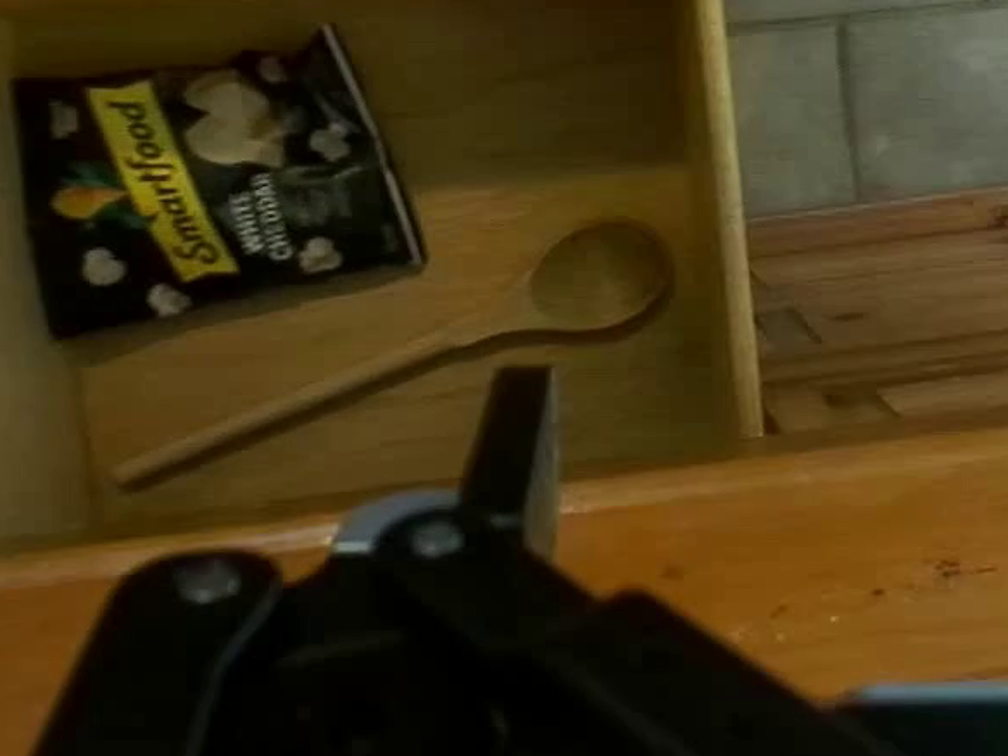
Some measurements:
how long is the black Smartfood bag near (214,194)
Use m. 0.164
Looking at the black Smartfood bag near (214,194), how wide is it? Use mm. 110
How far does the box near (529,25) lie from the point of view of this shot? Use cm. 63.1
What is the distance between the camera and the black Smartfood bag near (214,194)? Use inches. 23.5
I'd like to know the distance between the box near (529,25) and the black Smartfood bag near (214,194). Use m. 0.171
